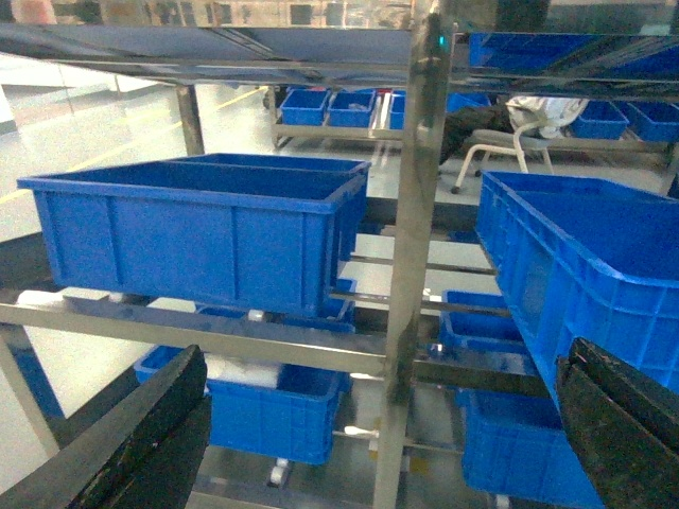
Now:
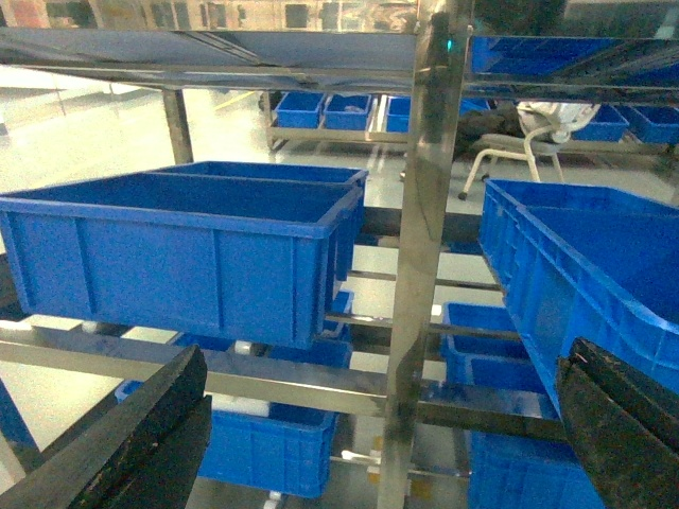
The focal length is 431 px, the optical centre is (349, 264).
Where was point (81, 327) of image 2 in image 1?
[108, 297]
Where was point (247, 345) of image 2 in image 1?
[260, 313]
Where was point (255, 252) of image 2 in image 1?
[268, 227]
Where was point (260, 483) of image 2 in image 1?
[268, 450]
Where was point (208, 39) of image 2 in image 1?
[229, 34]
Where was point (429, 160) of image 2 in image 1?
[424, 142]
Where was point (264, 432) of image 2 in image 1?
[272, 402]
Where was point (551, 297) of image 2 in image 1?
[534, 269]
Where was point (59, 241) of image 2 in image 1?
[91, 218]
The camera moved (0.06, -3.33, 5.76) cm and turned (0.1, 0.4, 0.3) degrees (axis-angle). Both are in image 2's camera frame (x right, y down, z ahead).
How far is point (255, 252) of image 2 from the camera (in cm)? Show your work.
Match in image 1: (268, 227)
Lens distortion: small
Corrected for the turn = (268, 227) rotated by (-0.1, -0.4, -0.3) degrees = (265, 228)
Shift in y = 228 - 252 = -24 px
Pixels from centre = 228 - 264 = -36 px
Depth = (focal length * move down - pixels from centre * move ahead) / shift = (431 * (-3.33) - (-36) * 5.76) / (-24) = (-1435.23 - (-207.36)) / (-24) = -1227.87 / (-24) = 51.2 cm
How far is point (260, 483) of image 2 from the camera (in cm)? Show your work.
Match in image 1: (268, 450)
Lens distortion: small
Corrected for the turn = (268, 450) rotated by (-0.1, -0.4, -0.3) degrees = (266, 452)
Shift in y = 452 - 483 = -31 px
Pixels from centre = 452 - 264 = 188 px
Depth = (focal length * move down - pixels from centre * move ahead) / shift = (431 * (-3.33) - 188 * 5.76) / (-31) = (-1435.23 - 1082.88) / (-31) = -2518.11 / (-31) = 81.2 cm
